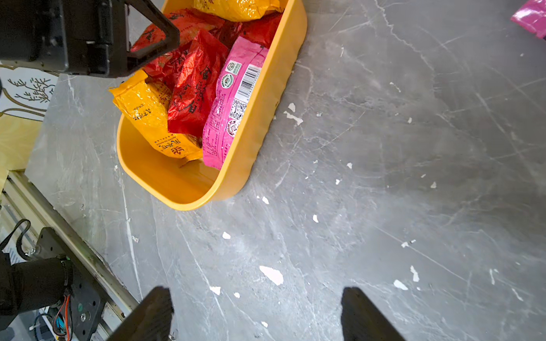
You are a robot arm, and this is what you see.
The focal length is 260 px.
How far does the camera sit from the spot at (90, 45), in inches? Answer: About 6.4 inches from the camera.
Tell me the distance from the viewpoint to the spot at (229, 32). Use inches. Answer: It's about 11.2 inches away.
Give me the depth of the spot at (200, 0). Use inches. Answer: 10.3 inches or so.
How far from the spot at (208, 125) is the spot at (49, 269), in inches? Answer: It comes to 12.6 inches.
Depth estimate for the spot at (208, 125), please. Use inches. Answer: Looks like 10.3 inches.
is the camera less than 20 inches away from the spot at (408, 328)
Reply YES or NO. Answer: YES
